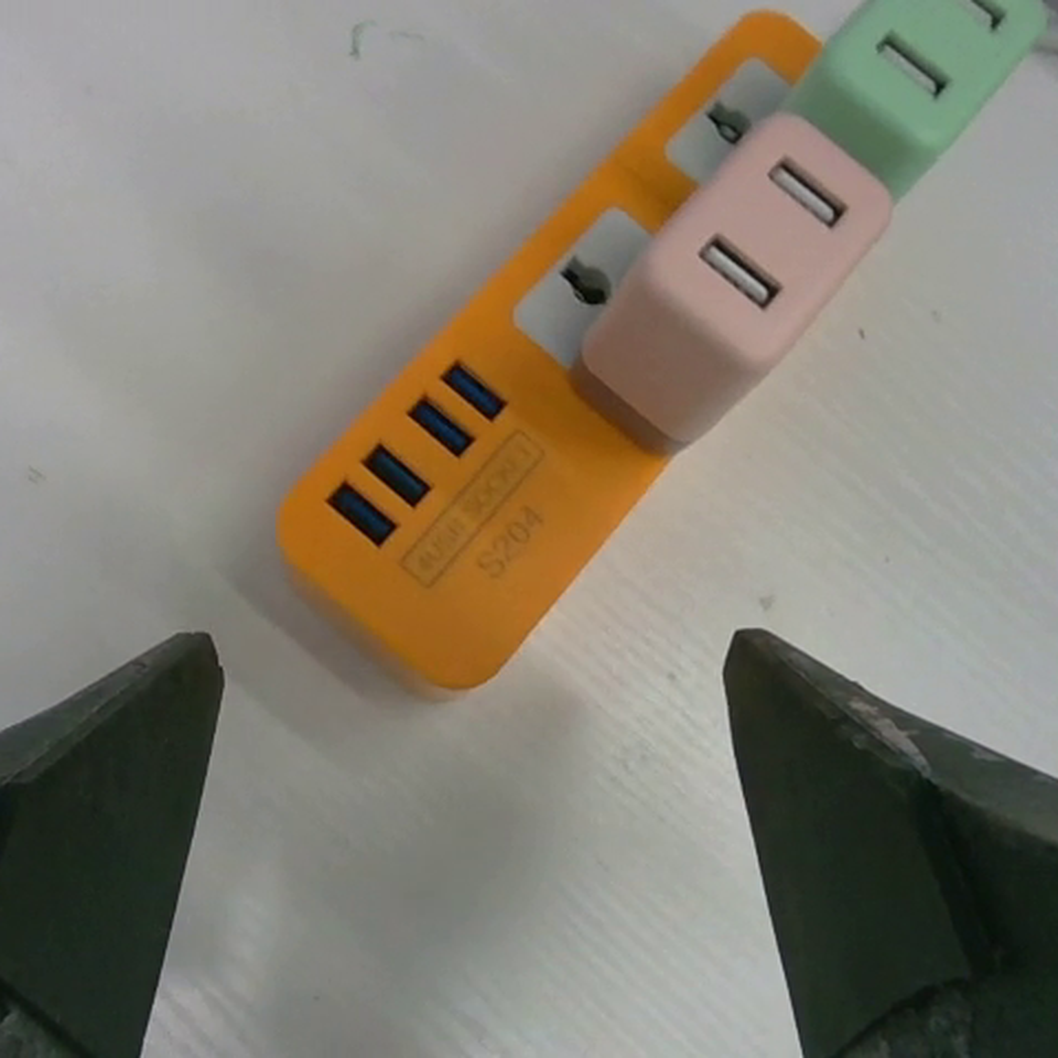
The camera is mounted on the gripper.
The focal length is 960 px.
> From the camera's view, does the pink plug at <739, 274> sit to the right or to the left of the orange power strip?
Right.
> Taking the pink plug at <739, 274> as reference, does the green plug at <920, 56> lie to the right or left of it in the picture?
Right.
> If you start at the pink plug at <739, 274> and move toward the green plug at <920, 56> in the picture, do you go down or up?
Up.
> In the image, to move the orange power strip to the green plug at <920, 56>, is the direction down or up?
Up.
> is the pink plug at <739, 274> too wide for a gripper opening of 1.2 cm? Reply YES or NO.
YES.
